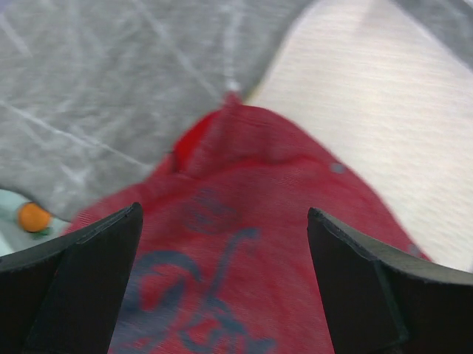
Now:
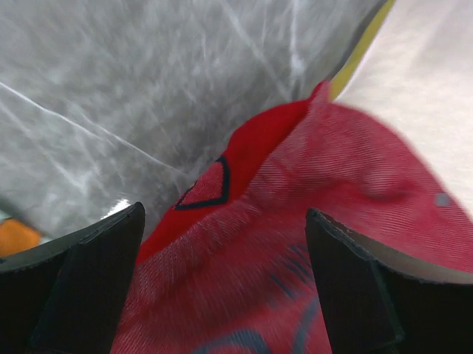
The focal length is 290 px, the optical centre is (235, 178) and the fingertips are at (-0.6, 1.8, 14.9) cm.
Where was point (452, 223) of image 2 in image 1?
[346, 184]
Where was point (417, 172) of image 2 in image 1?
[311, 148]
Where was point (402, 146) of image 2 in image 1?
[297, 130]
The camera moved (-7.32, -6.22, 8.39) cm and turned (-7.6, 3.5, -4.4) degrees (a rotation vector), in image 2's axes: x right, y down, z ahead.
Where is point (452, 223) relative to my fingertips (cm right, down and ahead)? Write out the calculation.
Match in image 1: (346, 184)
Lens distortion: small
Corrected for the turn = (346, 184) rotated by (7.6, -3.5, 4.4) degrees = (327, 153)
Disparity in x = 327 - 452 = -125 px
Pixels from centre = 327 - 235 = 92 px
Depth = (focal length · move right - pixels from centre · move ahead) / disparity = (290 · (-7.32) - 92 · 8.39) / (-125) = (-2122.8 - 771.88) / (-125) = -2894.68 / (-125) = 23.2 cm
Right of the camera ≈ 17.7 cm
Down from the camera ≈ 3.6 cm
From the fingertips = (right, down, depth) - fingertips = (17.7, 3.6, 23.2) - (-0.6, 1.8, 14.9) = (18.3, 1.8, 8.3) cm
Between the fingers? no
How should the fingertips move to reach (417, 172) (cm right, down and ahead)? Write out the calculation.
Match in image 1: (311, 148)
Lens distortion: small
Corrected for the turn = (311, 148) rotated by (7.6, -3.5, 4.4) degrees = (297, 114)
Disparity in x = 297 - 417 = -120 px
Pixels from centre = 297 - 235 = 62 px
Depth = (focal length · move right - pixels from centre · move ahead) / disparity = (290 · (-7.32) - 62 · 8.39) / (-120) = (-2122.8 - 520.18) / (-120) = -2642.98 / (-120) = 22.0 cm
Right of the camera ≈ 14.0 cm
Down from the camera ≈ -0.5 cm
From the fingertips = (right, down, depth) - fingertips = (14.0, -0.5, 22.0) - (-0.6, 1.8, 14.9) = (14.6, -2.3, 7.1) cm
Between the fingers? no
